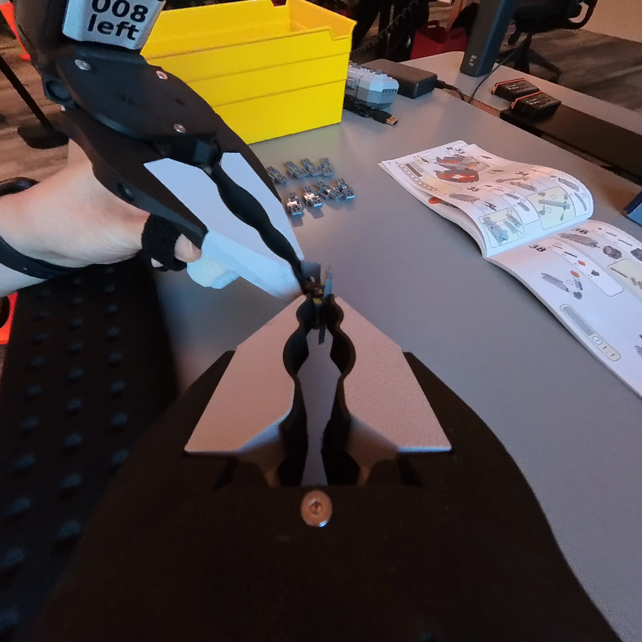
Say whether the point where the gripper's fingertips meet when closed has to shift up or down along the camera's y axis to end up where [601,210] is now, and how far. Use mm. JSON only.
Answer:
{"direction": "up", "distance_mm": 99}

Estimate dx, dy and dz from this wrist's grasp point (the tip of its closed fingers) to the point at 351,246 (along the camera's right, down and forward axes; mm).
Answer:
(31, -57, 102)

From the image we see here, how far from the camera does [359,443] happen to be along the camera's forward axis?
0.07 metres

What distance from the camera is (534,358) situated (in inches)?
7.39

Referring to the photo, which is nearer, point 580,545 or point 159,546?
point 159,546

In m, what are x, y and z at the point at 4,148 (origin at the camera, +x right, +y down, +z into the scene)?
(-2.235, -1.216, 1.905)

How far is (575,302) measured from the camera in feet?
0.68

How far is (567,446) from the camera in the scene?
15.7 cm

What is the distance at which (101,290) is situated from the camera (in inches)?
8.11

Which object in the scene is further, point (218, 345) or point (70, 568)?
point (218, 345)

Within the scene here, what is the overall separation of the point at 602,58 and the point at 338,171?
4319mm

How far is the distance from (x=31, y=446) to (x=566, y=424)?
307 millimetres

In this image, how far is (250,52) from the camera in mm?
291

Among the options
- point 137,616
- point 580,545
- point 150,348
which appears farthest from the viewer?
point 150,348

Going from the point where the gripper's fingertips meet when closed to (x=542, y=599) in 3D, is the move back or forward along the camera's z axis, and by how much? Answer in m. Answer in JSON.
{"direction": "back", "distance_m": 0.113}

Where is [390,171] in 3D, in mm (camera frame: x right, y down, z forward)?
(83, -177, 320)

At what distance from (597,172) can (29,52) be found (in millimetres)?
493

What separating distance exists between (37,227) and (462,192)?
33.9 centimetres

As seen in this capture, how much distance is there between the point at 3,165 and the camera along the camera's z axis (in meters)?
1.78

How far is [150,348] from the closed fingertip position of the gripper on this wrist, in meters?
0.12

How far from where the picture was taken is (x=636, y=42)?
2880 millimetres

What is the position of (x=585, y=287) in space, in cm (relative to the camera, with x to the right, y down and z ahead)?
(21.0, -2.7, 21.3)

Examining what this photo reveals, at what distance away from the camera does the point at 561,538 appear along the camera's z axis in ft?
0.44

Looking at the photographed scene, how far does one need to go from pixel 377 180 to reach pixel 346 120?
16.9 centimetres

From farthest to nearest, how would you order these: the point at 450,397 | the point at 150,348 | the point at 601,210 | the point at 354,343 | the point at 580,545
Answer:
1. the point at 601,210
2. the point at 150,348
3. the point at 580,545
4. the point at 354,343
5. the point at 450,397

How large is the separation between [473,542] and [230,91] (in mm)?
424
